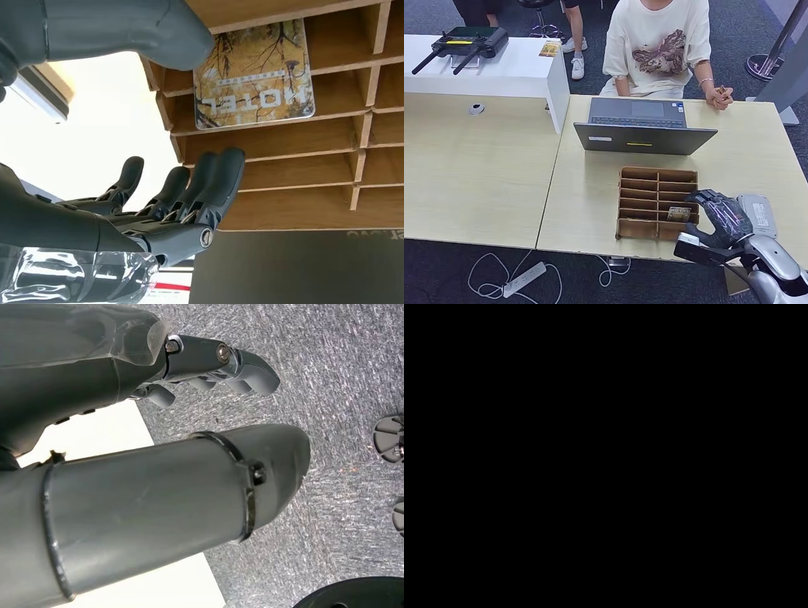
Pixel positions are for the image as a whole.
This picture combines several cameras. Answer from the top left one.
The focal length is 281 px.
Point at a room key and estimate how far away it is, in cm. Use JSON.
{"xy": [253, 75], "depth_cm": 13.2}
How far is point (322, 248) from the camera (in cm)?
25.9
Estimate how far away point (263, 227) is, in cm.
19.3
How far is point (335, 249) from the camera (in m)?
0.26
